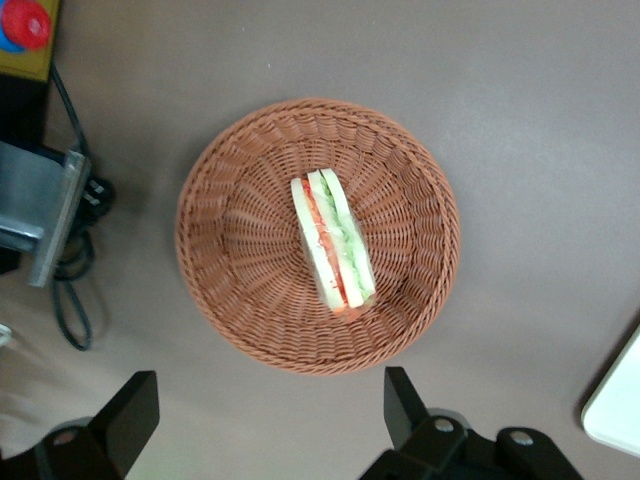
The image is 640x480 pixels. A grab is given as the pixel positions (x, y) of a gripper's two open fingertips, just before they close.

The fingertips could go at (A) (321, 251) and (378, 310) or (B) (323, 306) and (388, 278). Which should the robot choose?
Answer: B

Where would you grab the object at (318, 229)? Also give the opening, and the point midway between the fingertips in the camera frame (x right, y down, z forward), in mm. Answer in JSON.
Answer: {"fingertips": [[302, 281], [388, 247]], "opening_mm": 84, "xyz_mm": [20, 18, 350]}

